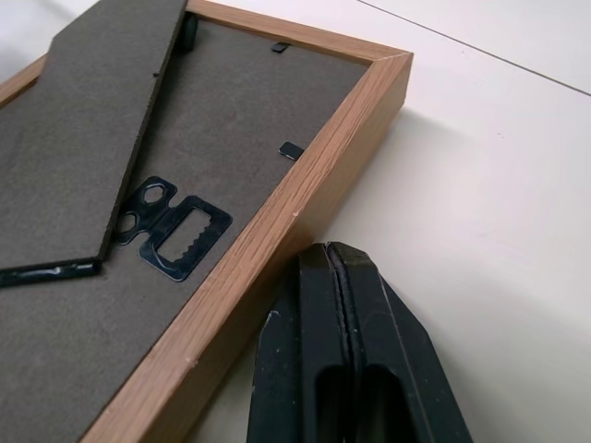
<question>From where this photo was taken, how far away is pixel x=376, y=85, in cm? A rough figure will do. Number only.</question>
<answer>11</answer>
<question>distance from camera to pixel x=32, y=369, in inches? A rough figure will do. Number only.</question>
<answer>3</answer>
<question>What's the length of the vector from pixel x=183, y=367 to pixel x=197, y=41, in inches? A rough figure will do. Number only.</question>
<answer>5</answer>
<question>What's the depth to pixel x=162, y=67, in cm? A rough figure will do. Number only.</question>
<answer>12</answer>
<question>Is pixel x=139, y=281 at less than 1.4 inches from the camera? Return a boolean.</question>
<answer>False</answer>
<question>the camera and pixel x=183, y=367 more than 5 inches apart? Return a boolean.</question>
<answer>False</answer>
